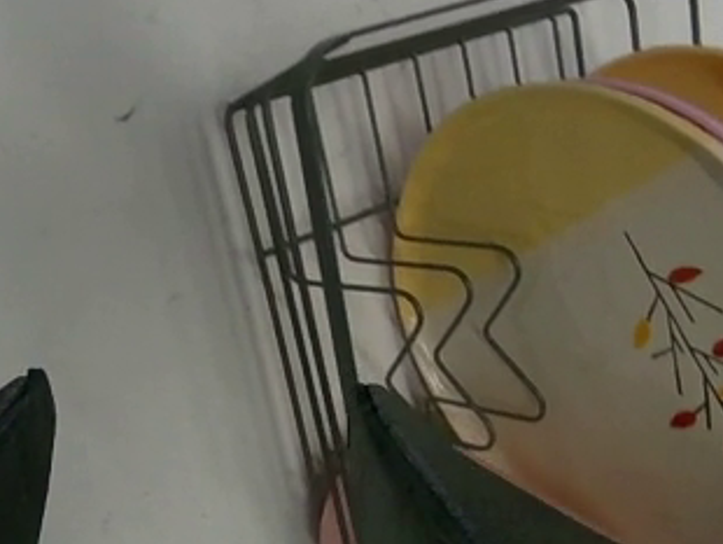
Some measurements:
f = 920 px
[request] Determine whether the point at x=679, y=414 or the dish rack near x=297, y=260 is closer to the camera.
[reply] the point at x=679, y=414
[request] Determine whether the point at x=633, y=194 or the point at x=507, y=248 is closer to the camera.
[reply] the point at x=633, y=194
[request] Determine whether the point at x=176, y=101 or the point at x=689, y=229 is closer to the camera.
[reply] the point at x=689, y=229
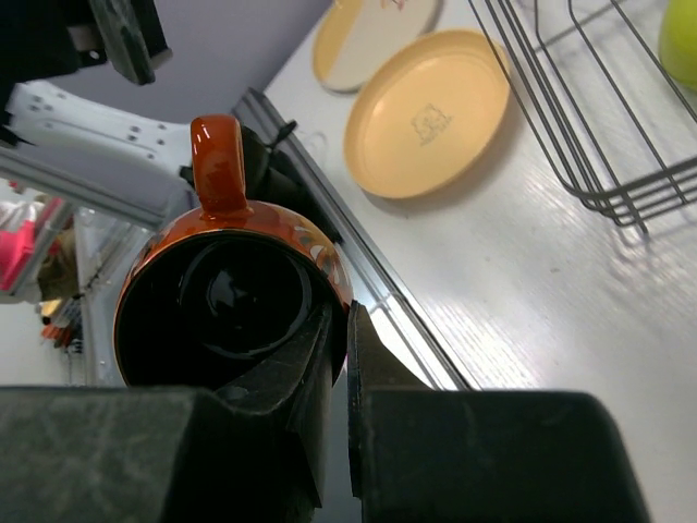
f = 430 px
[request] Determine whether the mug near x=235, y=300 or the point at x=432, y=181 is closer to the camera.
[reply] the mug near x=235, y=300
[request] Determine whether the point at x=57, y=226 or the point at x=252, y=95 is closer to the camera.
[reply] the point at x=252, y=95
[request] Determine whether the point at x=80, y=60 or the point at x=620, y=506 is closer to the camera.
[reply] the point at x=620, y=506
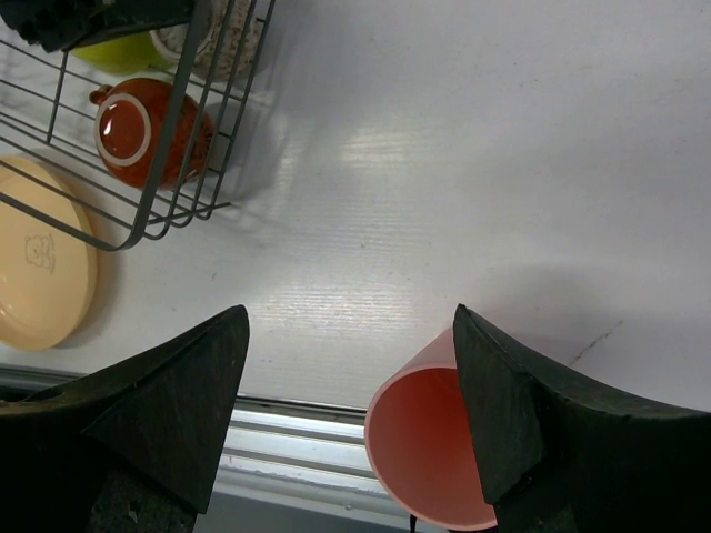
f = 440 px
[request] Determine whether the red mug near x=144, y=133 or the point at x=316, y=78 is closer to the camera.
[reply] the red mug near x=144, y=133
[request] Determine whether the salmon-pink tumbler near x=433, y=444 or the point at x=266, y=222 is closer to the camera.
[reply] the salmon-pink tumbler near x=433, y=444
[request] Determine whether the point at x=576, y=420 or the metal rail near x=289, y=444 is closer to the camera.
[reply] the point at x=576, y=420
